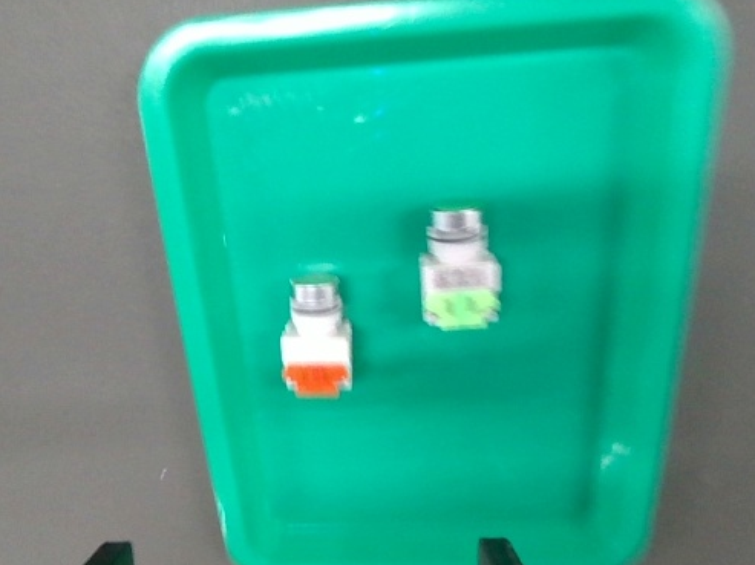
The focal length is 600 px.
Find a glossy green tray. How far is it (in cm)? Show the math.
Position in the image: (308, 133)
Edge pixels: (180, 318), (693, 272)
Size in pixels = sqrt((693 - 180)**2 + (318 - 272)**2) = 515 px
Physical size ~ 26.4 cm
Distance from the camera = focal length * physical size / size in pixels = 600 * 26.4 / 515 = 30.8 cm
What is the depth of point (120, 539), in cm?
42.3
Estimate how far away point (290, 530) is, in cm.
40.6
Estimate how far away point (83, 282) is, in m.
0.34
